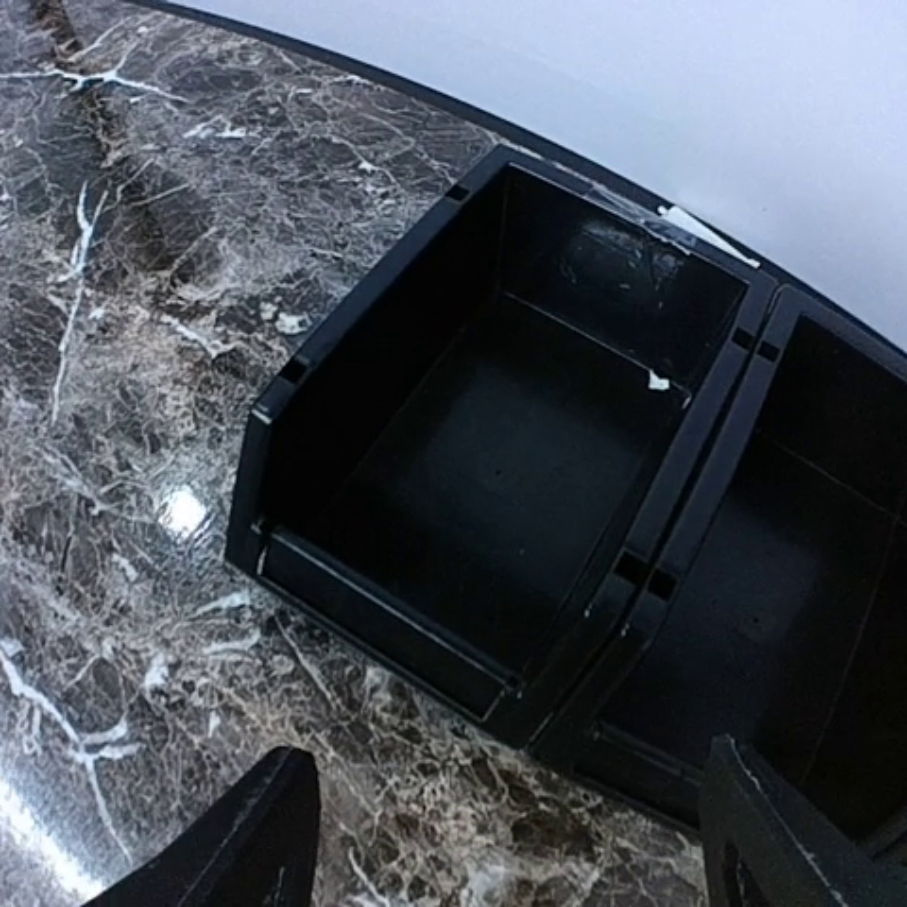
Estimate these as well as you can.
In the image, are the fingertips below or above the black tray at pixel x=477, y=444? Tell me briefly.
The fingertips appear below the black tray at pixel x=477, y=444 in the image.

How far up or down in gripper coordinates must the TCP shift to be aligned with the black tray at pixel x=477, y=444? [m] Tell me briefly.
Move 0.023 m down.

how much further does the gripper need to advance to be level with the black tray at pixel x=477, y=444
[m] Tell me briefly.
Looks like 0.178 m.

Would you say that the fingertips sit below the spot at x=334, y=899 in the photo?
No.

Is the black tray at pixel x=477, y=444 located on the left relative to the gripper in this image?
yes

